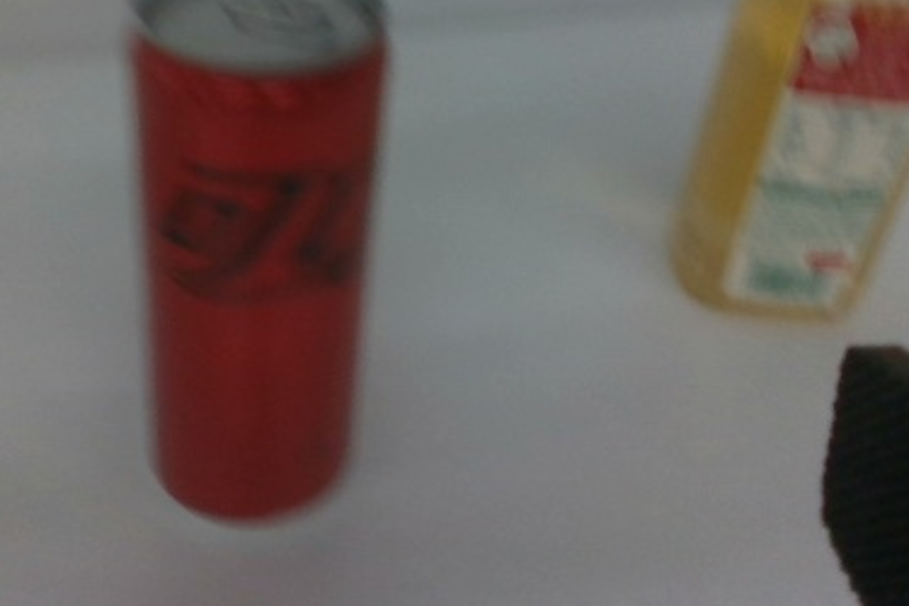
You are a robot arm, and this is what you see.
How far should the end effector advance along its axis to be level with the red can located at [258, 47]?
10.8 centimetres
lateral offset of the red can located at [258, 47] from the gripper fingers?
2.2 centimetres to the left
